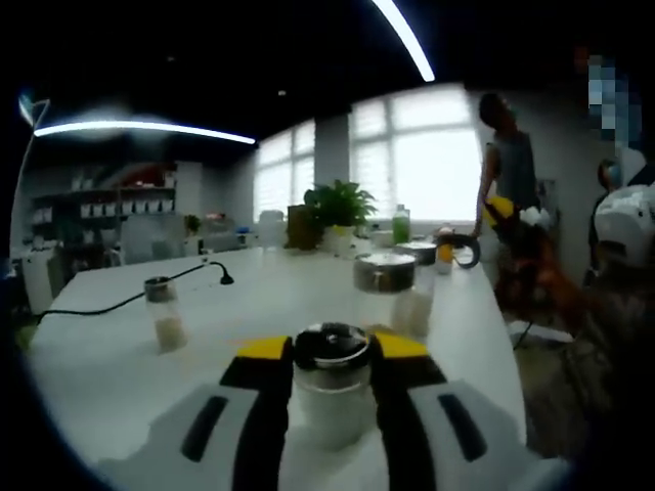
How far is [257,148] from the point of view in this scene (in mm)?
4156

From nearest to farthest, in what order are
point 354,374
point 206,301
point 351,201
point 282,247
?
point 354,374 → point 206,301 → point 351,201 → point 282,247

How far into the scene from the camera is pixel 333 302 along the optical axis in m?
0.396

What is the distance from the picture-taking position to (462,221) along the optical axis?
82.36 inches

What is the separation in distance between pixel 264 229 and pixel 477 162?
230.6 centimetres

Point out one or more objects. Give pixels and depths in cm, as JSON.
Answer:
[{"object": "white table", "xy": [256, 308], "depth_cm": 35.7}, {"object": "seasoning bottle", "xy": [332, 394], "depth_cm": 9.7}]

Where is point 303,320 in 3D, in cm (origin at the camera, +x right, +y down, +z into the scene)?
(-4.6, 12.2, 31.7)

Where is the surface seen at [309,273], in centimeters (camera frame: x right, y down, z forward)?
(-6.9, 9.1, 62.5)

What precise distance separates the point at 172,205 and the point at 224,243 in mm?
3125

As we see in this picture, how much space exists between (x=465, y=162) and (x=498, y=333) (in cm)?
241.5

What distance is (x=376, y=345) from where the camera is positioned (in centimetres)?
10.7

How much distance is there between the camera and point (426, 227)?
235.2cm

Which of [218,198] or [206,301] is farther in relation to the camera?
[218,198]

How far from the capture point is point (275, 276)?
58.9cm

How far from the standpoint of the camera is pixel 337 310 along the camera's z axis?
0.360m

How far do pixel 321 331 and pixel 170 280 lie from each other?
216 millimetres

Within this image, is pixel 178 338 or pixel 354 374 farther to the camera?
pixel 178 338

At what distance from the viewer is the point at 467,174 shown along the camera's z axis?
1.987m
